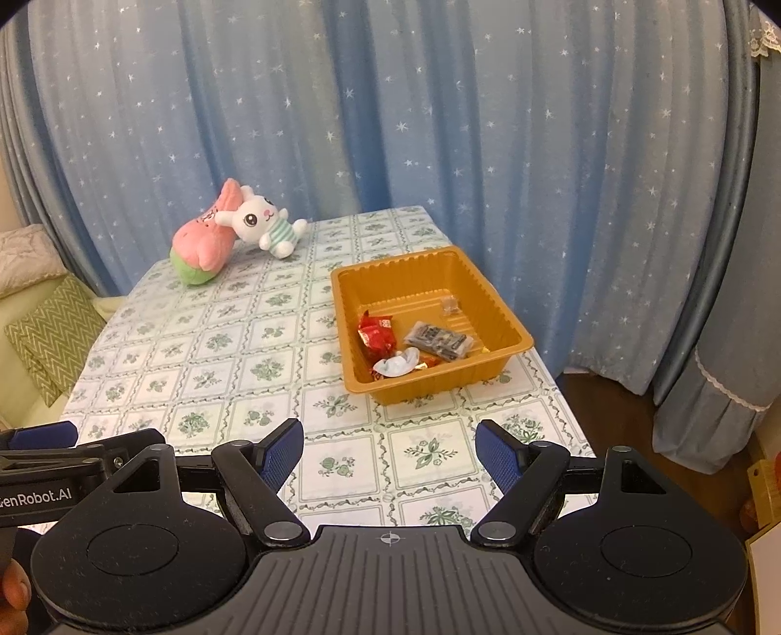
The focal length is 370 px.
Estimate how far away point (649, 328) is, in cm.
105.1
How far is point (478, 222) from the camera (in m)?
0.995
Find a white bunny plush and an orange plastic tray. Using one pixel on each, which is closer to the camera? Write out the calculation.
White bunny plush: at (256, 221), depth ≈ 69.8 cm
Orange plastic tray: at (405, 287), depth ≈ 58.6 cm
Depths: 58.6 < 69.8
Closer: orange plastic tray
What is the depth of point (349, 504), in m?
0.333
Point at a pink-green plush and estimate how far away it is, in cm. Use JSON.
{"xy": [201, 247], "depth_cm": 65.7}
